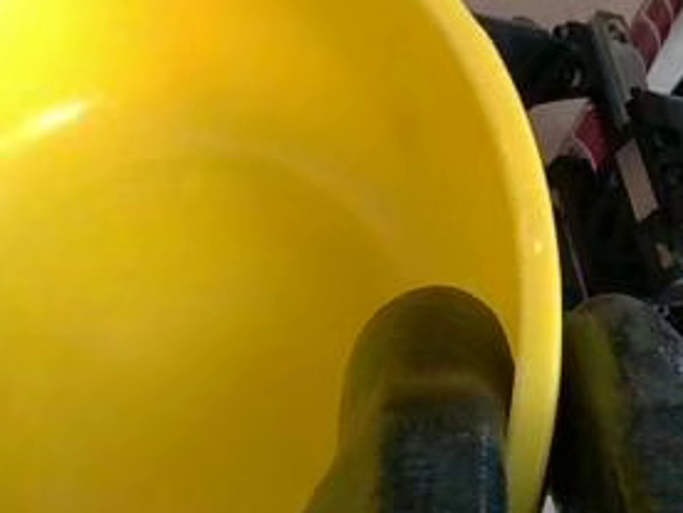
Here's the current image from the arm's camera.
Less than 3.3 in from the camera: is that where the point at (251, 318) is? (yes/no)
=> No
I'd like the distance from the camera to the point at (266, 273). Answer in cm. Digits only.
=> 13.8
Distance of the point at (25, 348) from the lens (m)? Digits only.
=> 0.145
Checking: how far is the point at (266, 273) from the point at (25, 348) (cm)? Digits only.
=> 3.6
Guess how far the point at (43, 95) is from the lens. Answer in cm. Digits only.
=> 14.1
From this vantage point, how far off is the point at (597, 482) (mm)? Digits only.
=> 69
